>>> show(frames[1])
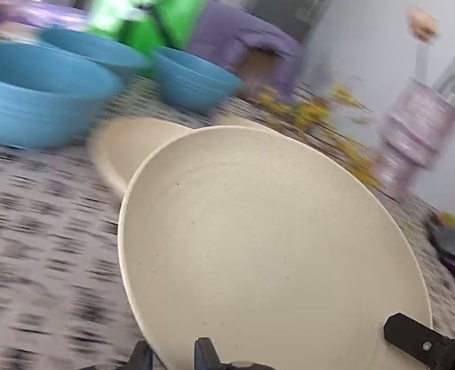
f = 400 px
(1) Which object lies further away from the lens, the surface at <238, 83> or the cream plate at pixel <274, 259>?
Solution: The surface at <238, 83>
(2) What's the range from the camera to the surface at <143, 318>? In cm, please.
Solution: 14.5 centimetres
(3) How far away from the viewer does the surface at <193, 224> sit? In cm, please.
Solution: 21.4 centimetres
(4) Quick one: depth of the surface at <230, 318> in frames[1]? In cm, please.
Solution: 19.1 centimetres
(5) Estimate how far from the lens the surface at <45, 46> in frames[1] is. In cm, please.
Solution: 38.4 centimetres
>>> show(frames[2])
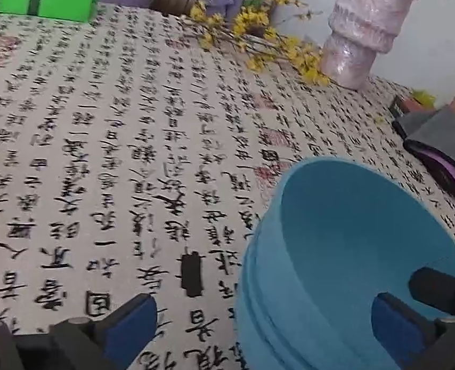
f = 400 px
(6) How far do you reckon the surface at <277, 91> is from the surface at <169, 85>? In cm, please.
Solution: 18.3 centimetres
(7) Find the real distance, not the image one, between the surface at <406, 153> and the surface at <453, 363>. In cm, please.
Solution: 58.9 centimetres
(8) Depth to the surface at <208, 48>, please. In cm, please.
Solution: 67.2 centimetres
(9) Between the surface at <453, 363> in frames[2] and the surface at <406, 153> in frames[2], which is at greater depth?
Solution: The surface at <406, 153> in frames[2]
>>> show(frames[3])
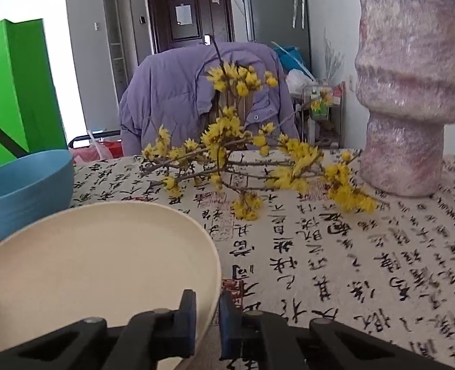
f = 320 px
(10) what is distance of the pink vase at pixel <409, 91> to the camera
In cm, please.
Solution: 28.7 centimetres
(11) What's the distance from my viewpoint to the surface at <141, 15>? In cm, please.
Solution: 401.8 centimetres
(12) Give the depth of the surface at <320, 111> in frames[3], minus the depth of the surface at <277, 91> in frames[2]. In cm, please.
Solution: 117.4 centimetres
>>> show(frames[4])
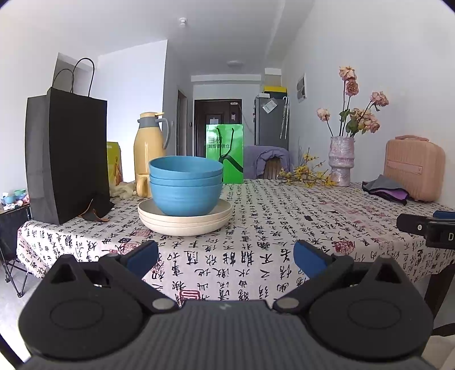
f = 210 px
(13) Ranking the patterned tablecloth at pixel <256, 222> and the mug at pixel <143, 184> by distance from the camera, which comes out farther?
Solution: The mug
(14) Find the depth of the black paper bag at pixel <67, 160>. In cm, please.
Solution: 42.0 centimetres
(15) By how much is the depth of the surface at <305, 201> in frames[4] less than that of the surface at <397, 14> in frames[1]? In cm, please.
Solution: 116.5 centimetres
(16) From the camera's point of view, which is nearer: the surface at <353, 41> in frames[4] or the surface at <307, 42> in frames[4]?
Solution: The surface at <353, 41> in frames[4]
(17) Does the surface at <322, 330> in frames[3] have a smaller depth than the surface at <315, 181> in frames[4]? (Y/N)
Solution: Y
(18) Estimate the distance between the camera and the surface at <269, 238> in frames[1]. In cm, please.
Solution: 23.5 centimetres
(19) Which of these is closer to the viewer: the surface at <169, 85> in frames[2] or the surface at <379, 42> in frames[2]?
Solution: The surface at <169, 85> in frames[2]
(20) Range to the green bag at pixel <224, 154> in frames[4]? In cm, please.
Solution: 97.5 centimetres
